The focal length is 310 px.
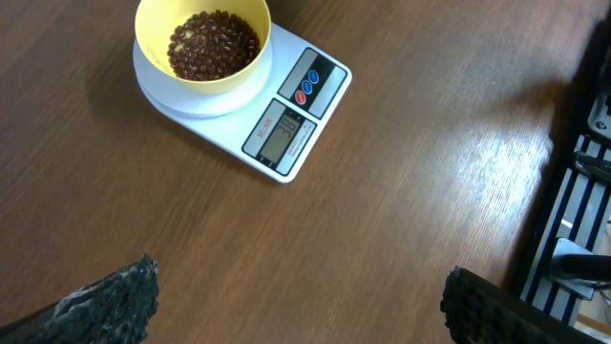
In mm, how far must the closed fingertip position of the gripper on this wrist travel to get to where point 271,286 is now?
235

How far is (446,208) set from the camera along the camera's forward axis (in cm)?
34.4

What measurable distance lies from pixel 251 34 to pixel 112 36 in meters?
0.178

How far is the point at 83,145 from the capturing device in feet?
1.084

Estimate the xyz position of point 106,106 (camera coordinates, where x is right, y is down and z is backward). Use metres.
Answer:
(-0.222, -0.074, -0.342)

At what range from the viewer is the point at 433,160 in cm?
35.5

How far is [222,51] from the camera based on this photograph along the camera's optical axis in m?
0.309

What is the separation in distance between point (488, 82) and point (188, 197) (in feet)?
1.249

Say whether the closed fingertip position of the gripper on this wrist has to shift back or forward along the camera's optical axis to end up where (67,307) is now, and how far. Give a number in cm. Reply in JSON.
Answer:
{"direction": "back", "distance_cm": 3.0}

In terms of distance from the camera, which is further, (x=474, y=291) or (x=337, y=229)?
(x=337, y=229)

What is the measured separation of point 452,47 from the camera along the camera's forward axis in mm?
389

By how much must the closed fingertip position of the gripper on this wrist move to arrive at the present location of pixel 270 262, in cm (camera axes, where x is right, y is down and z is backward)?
(-3.5, 5.8, -22.3)

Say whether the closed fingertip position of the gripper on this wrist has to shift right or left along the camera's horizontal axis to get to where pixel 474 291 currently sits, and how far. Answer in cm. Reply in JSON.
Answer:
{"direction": "right", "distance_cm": 4.7}

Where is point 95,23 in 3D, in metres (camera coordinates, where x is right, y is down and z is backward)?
(-0.248, -0.176, -0.362)

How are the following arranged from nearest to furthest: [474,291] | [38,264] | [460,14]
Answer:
[474,291] → [38,264] → [460,14]

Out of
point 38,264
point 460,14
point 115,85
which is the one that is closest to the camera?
point 38,264

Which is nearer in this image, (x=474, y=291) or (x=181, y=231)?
(x=474, y=291)

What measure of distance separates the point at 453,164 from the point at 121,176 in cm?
36.7

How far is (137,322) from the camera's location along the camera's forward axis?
0.085 meters

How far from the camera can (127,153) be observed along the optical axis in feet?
1.089

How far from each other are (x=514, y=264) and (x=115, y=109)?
1.550ft

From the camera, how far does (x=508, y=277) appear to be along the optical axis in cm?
33.3

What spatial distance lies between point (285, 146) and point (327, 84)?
3.40 inches

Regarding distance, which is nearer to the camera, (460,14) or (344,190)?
(344,190)

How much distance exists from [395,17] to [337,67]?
118 millimetres

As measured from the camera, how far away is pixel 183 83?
276 mm

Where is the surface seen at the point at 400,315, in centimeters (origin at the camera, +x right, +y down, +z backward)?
(9.7, 14.7, -31.7)
